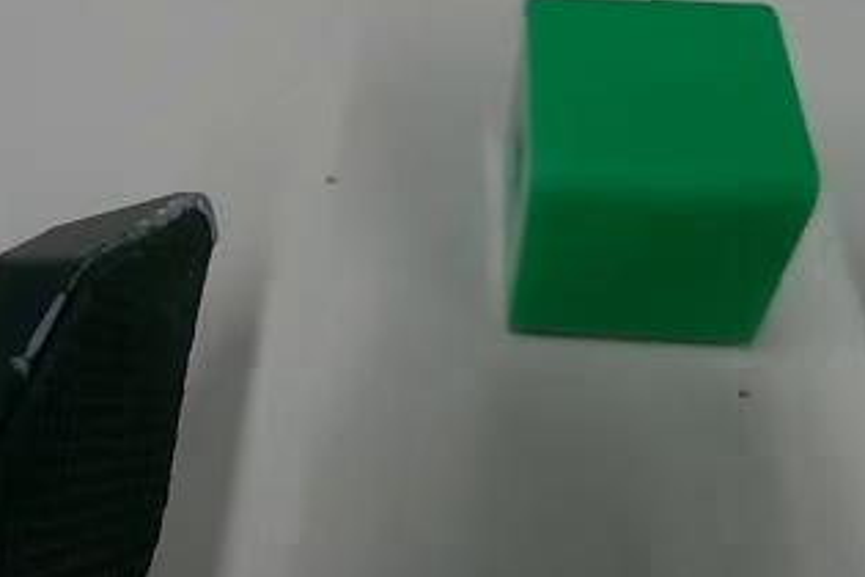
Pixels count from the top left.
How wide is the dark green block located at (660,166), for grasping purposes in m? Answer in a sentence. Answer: Edge to edge, the dark green block located at (660,166) spans 0.027 meters.
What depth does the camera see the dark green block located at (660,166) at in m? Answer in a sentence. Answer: Looking through the camera, the dark green block located at (660,166) is about 0.097 meters away.
